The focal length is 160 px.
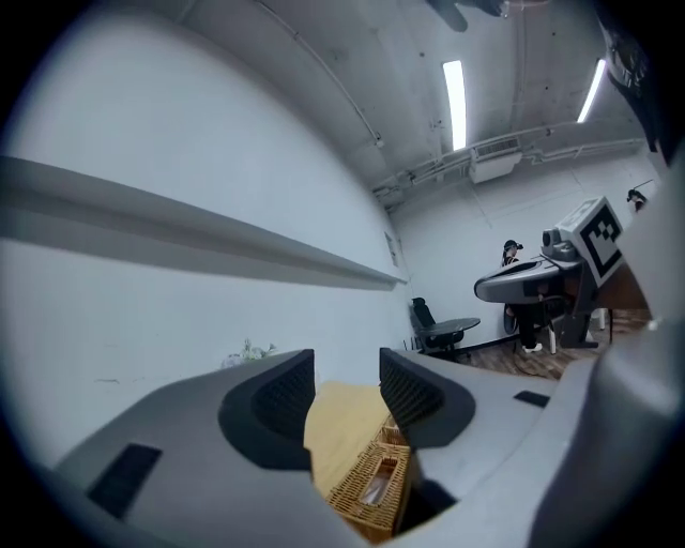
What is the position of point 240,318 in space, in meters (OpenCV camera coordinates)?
(-0.419, 0.182, 0.567)

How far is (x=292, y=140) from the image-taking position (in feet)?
3.22

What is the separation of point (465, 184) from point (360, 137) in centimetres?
251.4

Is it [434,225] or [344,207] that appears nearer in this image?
[344,207]

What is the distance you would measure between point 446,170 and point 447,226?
3.550ft

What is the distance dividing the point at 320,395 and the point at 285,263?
700 mm

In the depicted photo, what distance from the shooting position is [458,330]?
142.1 cm

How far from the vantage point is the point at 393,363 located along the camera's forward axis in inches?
3.13

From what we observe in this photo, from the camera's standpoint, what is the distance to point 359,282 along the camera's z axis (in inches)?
62.44

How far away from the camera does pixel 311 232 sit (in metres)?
0.88

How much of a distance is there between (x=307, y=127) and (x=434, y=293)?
3193mm

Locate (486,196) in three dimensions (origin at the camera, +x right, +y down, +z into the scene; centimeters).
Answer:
(282.0, -153.4, 242.7)

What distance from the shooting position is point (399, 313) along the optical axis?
249.6 cm

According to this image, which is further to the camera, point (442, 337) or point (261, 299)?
point (442, 337)

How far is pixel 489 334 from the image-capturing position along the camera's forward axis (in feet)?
7.03

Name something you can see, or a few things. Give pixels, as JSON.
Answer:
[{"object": "box", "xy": [375, 486]}]

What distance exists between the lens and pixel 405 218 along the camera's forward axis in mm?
3390

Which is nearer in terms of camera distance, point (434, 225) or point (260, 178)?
point (260, 178)
